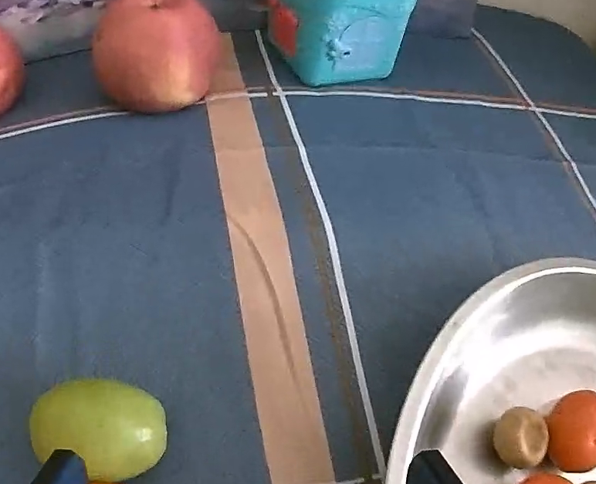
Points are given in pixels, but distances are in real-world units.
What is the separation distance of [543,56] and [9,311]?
18.80 inches

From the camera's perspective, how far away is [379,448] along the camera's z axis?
0.579 feet

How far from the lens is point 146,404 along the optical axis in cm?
15.2

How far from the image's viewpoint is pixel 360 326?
203 mm

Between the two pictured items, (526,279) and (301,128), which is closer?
(526,279)

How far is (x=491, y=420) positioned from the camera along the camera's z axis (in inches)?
7.39

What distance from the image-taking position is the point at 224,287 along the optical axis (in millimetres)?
204

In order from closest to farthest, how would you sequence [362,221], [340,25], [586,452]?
[586,452], [362,221], [340,25]

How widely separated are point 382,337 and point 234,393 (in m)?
0.069

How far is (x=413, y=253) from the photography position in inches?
8.98

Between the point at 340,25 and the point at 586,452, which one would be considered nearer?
the point at 586,452

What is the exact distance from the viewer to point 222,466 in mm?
164

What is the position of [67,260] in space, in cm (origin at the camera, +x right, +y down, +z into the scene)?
(-10.7, 0.6, 20.4)

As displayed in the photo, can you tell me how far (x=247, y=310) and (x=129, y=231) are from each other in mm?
70

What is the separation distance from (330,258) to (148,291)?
0.273 ft

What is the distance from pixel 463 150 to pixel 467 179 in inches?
1.02

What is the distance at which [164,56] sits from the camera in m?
0.235

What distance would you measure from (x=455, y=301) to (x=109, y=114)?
219 millimetres

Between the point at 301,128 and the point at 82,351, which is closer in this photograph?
the point at 82,351

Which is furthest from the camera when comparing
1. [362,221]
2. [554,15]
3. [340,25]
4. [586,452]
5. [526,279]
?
[554,15]

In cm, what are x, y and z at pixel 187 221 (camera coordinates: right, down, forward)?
(-5.2, -1.0, 22.1)

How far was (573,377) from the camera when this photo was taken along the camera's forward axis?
0.206m

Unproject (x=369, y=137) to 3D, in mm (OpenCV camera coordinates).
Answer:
(42, -62, 274)
